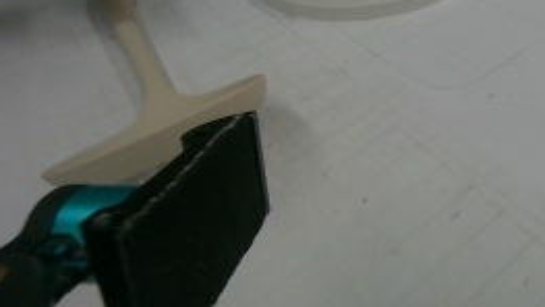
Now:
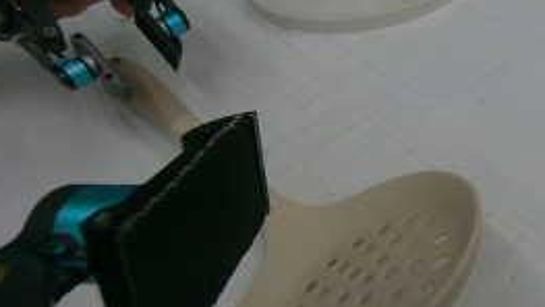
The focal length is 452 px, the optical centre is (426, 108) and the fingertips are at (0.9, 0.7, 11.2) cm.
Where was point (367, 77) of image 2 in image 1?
[374, 67]
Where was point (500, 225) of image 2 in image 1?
[513, 225]
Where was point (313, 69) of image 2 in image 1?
[319, 57]
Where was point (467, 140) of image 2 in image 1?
[478, 135]
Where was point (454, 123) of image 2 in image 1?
[465, 117]
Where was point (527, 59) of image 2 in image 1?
[539, 51]
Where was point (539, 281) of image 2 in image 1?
out of view
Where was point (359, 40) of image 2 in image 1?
[366, 28]
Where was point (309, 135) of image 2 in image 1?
[314, 127]
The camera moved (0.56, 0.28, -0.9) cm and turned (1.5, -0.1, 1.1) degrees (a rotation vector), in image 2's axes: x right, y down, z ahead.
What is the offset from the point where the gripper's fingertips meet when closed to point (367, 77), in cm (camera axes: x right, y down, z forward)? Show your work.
Match in image 1: (374, 67)
Lens distortion: small
Without the rotation = (374, 67) rotated by (-1.5, 0.1, -1.1) degrees = (374, 80)
Shift in x = 374 - 367 = 7 px, too small to triangulate
Estimated depth ≈ 30.1 cm
Right of the camera = (x - centre x) * depth / focal length = (367 - 426) * 30.1 / 452 = -3.9 cm
Down from the camera = (y - centre y) * depth / focal length = (77 - 108) * 30.1 / 452 = -2.1 cm
Offset = (right, down, depth) - fingertips = (-3.9, -2.1, 30.1) - (0.9, 0.7, 11.2) = (-4.8, -2.8, 18.9) cm
Is that point where the fingertips would close? no
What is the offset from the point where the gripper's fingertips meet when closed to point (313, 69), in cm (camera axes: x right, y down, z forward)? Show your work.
Match in image 1: (319, 57)
Lens distortion: small
Without the rotation = (319, 57) rotated by (-1.5, 0.1, -1.1) degrees = (319, 71)
Shift in x = 319 - 313 = 6 px, too small to triangulate
Estimated depth ≈ 31.4 cm
Right of the camera = (x - centre x) * depth / focal length = (313 - 426) * 31.4 / 452 = -7.8 cm
Down from the camera = (y - centre y) * depth / focal length = (69 - 108) * 31.4 / 452 = -2.7 cm
Offset = (right, down, depth) - fingertips = (-7.8, -2.7, 31.4) - (0.9, 0.7, 11.2) = (-8.7, -3.4, 20.2) cm
Is that point where the fingertips would close? no
